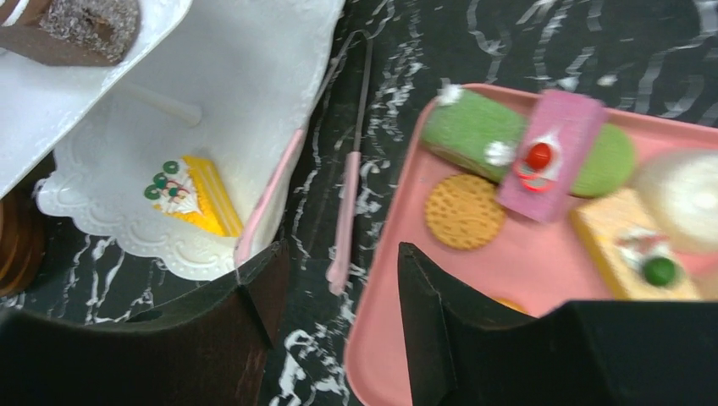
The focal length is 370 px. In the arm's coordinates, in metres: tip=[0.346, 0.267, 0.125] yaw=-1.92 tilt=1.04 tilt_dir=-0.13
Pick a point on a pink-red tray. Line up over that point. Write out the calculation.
Pink-red tray: pixel (532, 268)
Going straight down, the gripper lands at: (400, 250)
Offset right in the image ~ 0.082 m
Offset up in the image ~ -0.011 m
Image right, in the arm's axes = (cos(yaw), sin(yaw)) = (cos(-1.92), sin(-1.92)) = (-0.342, -0.940)
Image up, in the arm's axes = (-sin(yaw), cos(yaw)) = (0.940, -0.342)
Move = offset right * image right + offset up * image up = 0.082 * (-0.342, -0.940) + (-0.011) * (0.940, -0.342) = (-0.038, -0.073) m
Goal = tip + move = (0.346, 0.267) + (-0.038, -0.073) = (0.308, 0.194) m
Length of the move = sqrt((-0.038)**2 + (-0.073)**2) = 0.082 m
Lined up before moving (within 0.02 m)? 0.082 >= 0.02, so no
